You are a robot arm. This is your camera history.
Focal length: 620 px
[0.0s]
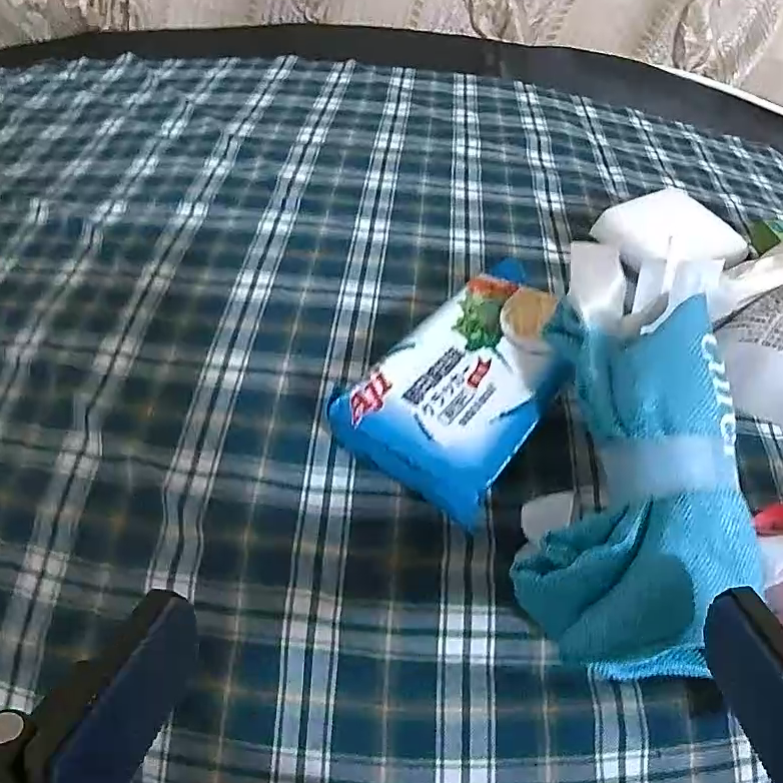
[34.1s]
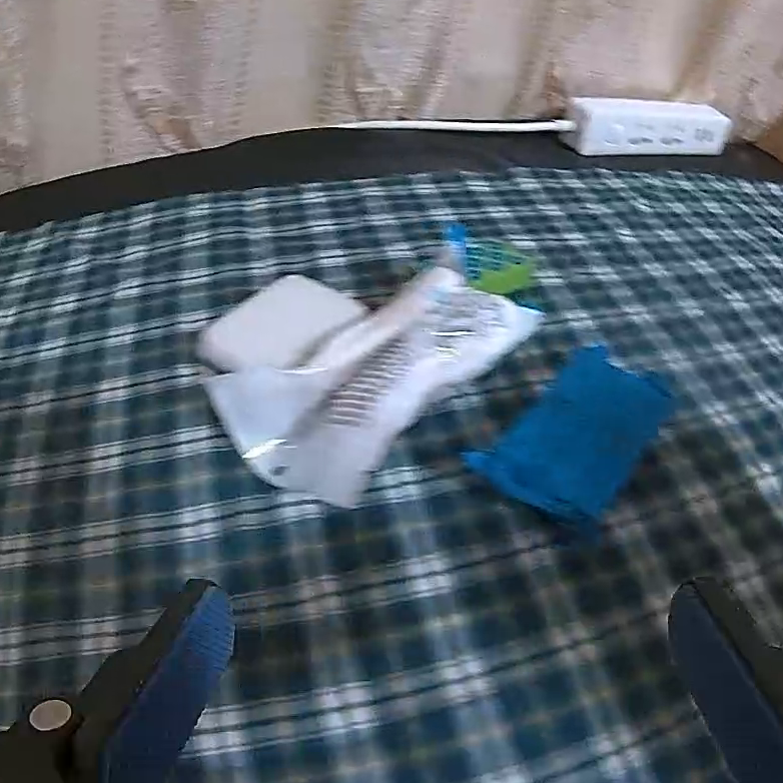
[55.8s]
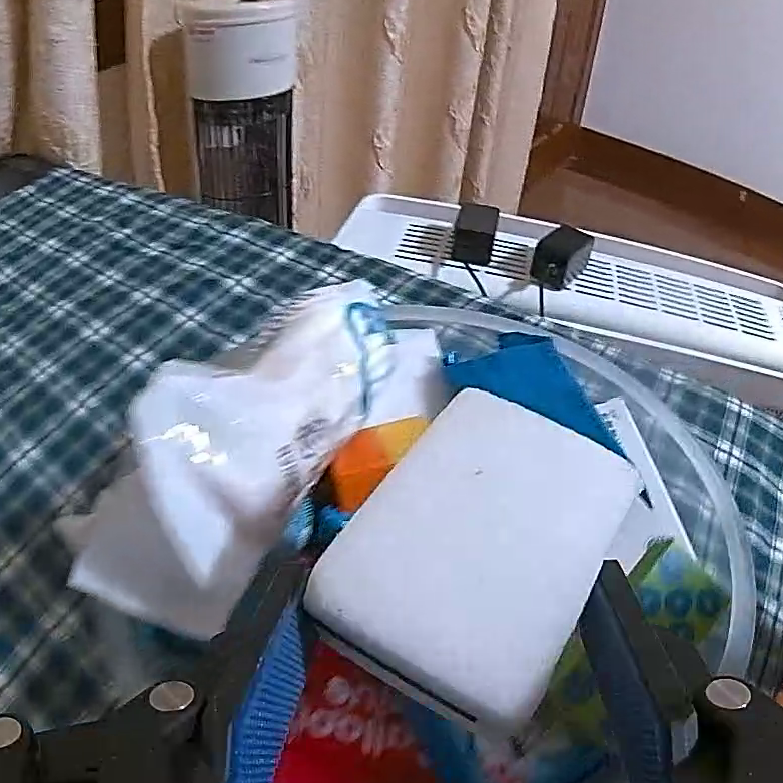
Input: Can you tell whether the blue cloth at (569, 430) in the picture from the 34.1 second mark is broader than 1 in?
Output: Yep
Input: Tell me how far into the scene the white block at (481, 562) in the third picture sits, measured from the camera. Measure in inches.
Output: 4.2
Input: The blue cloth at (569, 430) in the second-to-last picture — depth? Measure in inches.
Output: 9.0
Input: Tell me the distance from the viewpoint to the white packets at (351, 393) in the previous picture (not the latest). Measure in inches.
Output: 8.3
